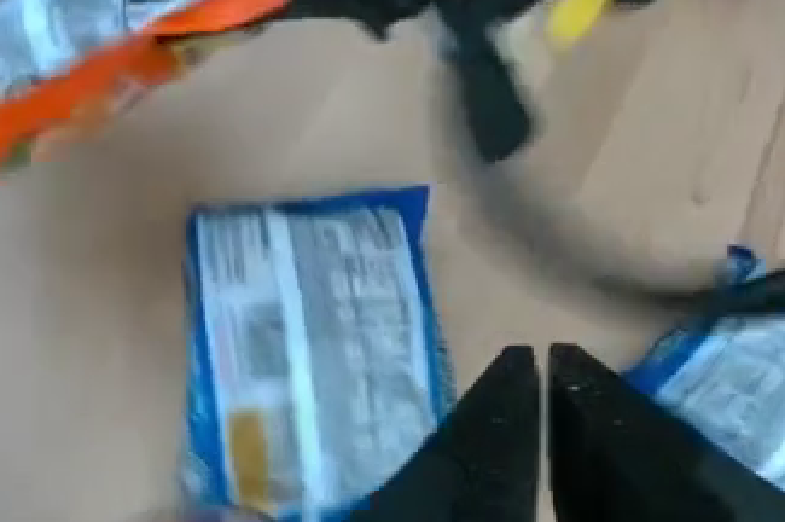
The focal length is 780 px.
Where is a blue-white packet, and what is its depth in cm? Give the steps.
Position in the image: (320, 375)
Edge pixels: (192, 361), (445, 361)
Span in the image = 445 - 192 = 253 px
True span ≈ 10.5 cm
Depth = focal length × true span / span in the image = 780 × 10.5 / 253 = 32.4 cm
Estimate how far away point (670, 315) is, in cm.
41.5
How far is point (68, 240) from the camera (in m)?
0.337
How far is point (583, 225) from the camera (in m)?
0.424
